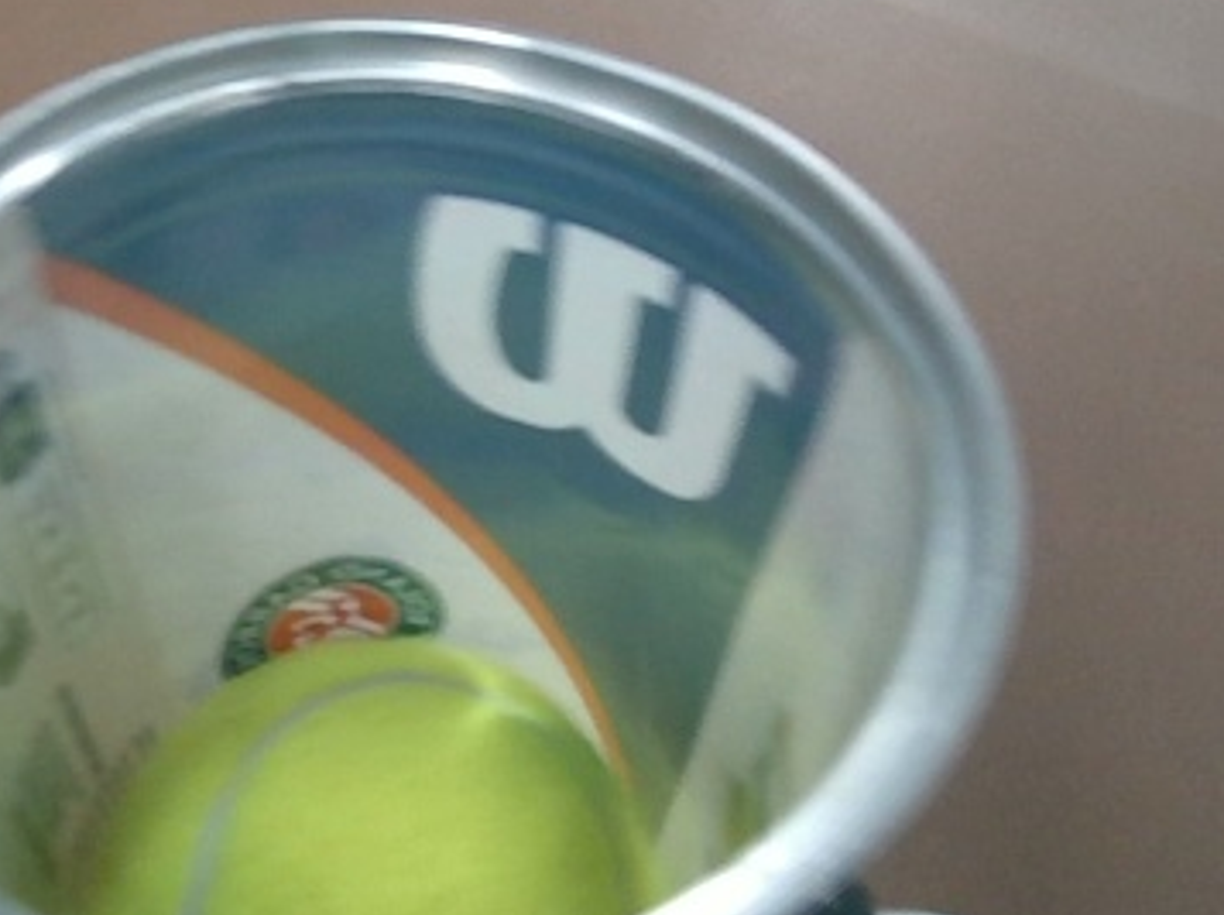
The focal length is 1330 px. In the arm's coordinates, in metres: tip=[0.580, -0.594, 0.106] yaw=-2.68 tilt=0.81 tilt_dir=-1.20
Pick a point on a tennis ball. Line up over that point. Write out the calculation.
Tennis ball: pixel (375, 813)
Spot straight below the gripper: (382, 856)
Error right in the picture ≈ -0.001 m
Error up in the picture ≈ 0.006 m
Picture right, in the arm's axes = (cos(yaw), sin(yaw)) = (cos(-2.68), sin(-2.68)) = (-0.895, -0.445)
Picture up, in the arm's axes = (-sin(yaw), cos(yaw)) = (0.445, -0.895)
Move = error right × picture right + error up × picture up = -0.001 × (-0.895, -0.445) + 0.006 × (0.445, -0.895) = (0.004, -0.005) m
New position = tip + move = (0.580, -0.594) + (0.004, -0.005) = (0.584, -0.599) m
Distance to move = √(0.004² + (-0.005)²) = 0.006 m
Already lined up (within 0.02 m)? 0.006 < 0.02, so yes
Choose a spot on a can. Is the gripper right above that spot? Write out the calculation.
Can: pixel (300, 334)
Spot straight below the gripper: (382, 856)
Error right in the picture ≈ -0.013 m
Error up in the picture ≈ 0.048 m
Picture right, in the arm's axes = (cos(yaw), sin(yaw)) = (cos(-2.68), sin(-2.68)) = (-0.895, -0.445)
Picture up, in the arm's axes = (-sin(yaw), cos(yaw)) = (0.445, -0.895)
Move = error right × picture right + error up × picture up = -0.013 × (-0.895, -0.445) + 0.048 × (0.445, -0.895) = (0.033, -0.037) m
New position = tip + move = (0.580, -0.594) + (0.033, -0.037) = (0.613, -0.631) m
Distance to move = √(0.033² + (-0.037)²) = 0.050 m
Lined up (within 0.02 m)? 0.050 ≥ 0.02, so no
